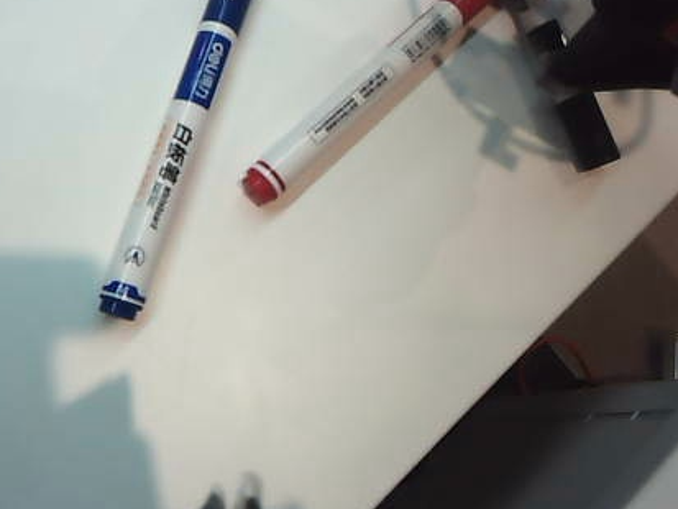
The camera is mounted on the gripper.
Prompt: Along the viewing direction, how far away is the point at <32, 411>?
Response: 25.0 cm from the camera.

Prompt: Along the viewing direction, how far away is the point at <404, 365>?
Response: 28.8 cm from the camera.

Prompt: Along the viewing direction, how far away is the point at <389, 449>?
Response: 28.2 cm from the camera.

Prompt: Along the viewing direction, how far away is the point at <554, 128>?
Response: 32.0 cm from the camera.

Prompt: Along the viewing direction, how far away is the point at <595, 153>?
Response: 31.4 cm from the camera.

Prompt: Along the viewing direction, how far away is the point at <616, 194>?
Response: 32.3 cm from the camera.

